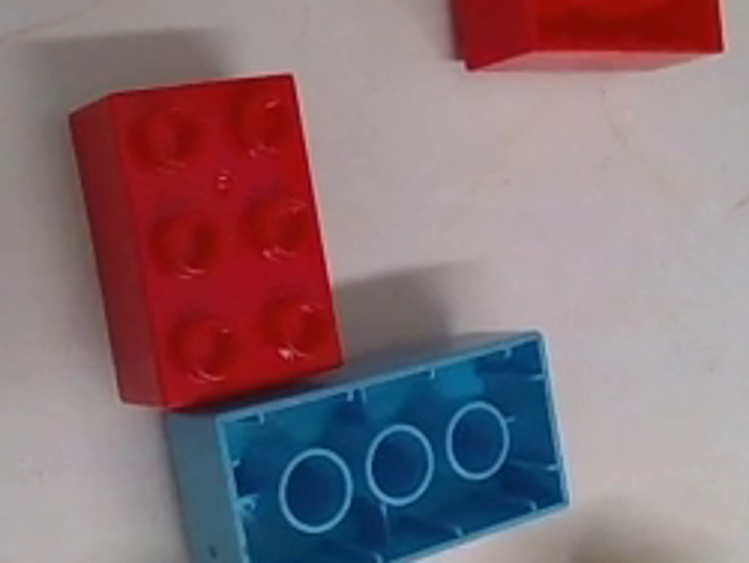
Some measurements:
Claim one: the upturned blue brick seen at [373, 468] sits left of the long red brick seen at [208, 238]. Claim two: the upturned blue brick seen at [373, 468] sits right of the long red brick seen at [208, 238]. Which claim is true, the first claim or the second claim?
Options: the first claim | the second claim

the second claim

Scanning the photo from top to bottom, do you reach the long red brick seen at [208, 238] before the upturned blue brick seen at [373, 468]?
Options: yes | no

yes

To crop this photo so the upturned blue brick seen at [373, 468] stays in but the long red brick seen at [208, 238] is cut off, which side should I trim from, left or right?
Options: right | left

left

